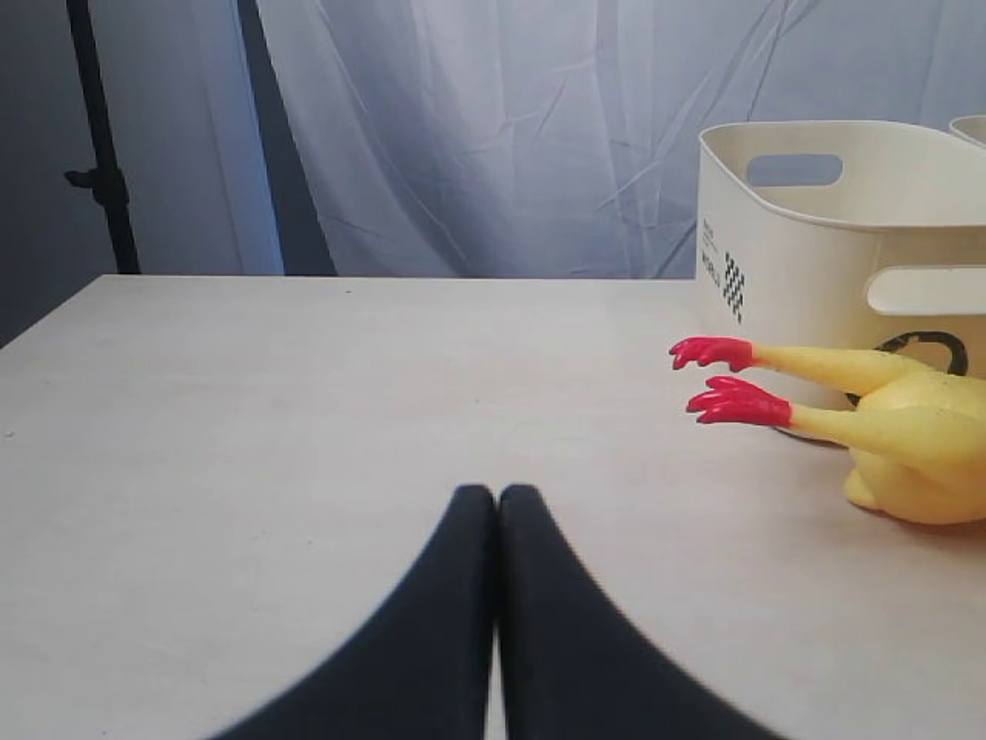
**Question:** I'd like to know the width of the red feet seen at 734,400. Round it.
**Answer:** 2cm.

